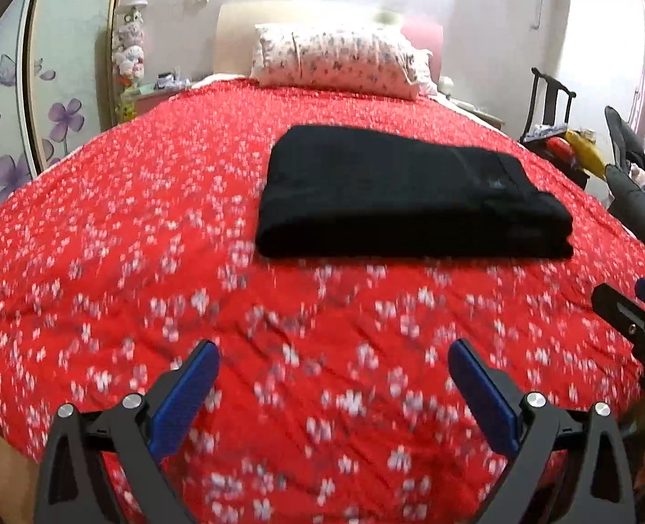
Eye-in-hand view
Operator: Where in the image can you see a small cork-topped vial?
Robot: I can't spot any small cork-topped vial.
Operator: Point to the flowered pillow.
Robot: (336, 60)
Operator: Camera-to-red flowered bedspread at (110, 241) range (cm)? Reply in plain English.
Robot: Approximately 18.1 cm.
